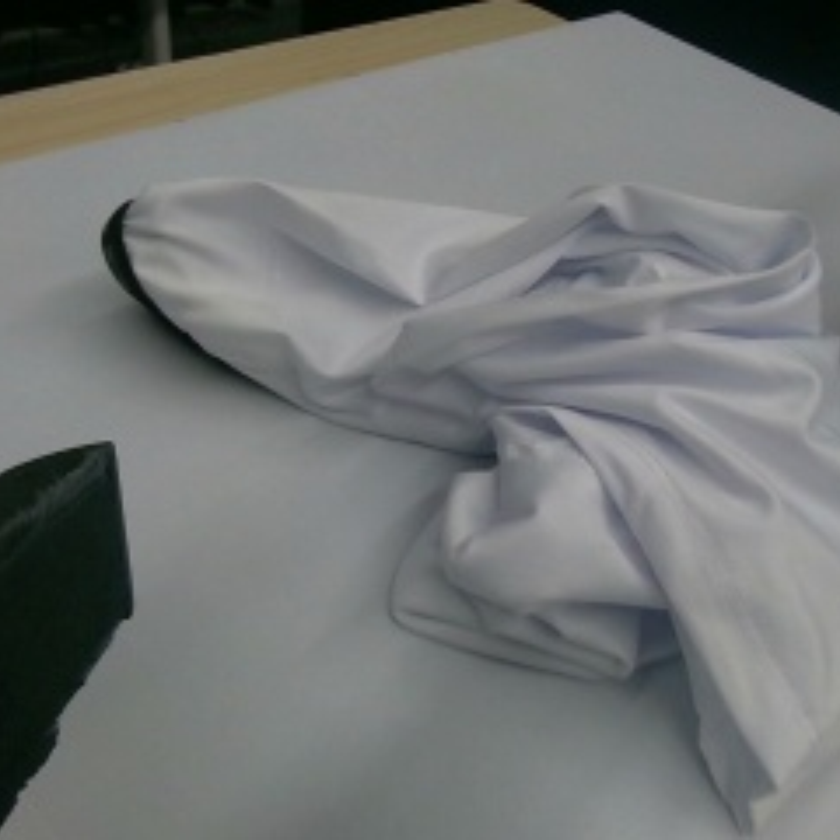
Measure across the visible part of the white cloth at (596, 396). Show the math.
Actual span ≈ 14.1 cm
Edge pixels: (425, 529), (810, 232)
Span in the image = √((810 − 425)² + (529 − 232)²) = 486 px
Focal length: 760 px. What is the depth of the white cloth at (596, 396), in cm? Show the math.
Depth = focal length × actual span / span in the image = 760 × 14.1 / 486 = 22.0 cm
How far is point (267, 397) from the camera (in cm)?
25.0
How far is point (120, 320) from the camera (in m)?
0.262
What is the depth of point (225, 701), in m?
0.181
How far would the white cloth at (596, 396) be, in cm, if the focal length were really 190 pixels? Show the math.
Depth = focal length × actual span / span in the image = 190 × 14.1 / 486 = 5.5 cm
